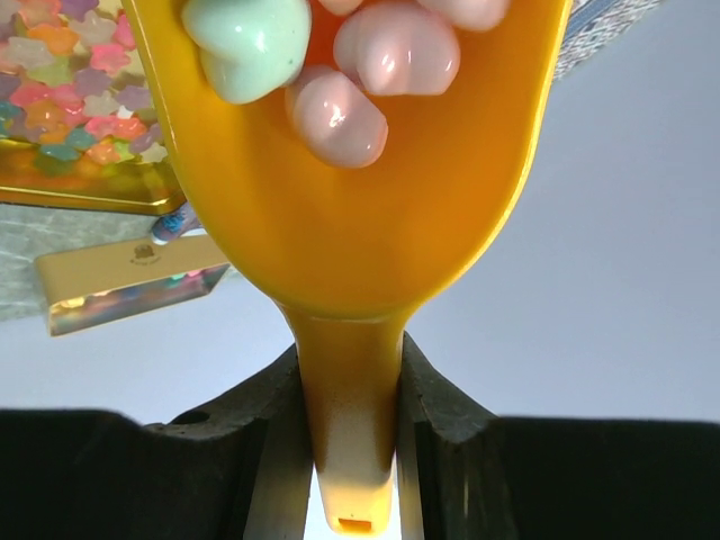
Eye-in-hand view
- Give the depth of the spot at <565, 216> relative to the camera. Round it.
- 25 in
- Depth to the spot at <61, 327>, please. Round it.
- 20 in
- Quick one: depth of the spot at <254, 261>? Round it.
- 3 in
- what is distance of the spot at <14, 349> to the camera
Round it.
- 21 in
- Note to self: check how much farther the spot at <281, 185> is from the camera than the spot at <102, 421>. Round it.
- 2 in
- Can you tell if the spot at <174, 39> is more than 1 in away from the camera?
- Yes
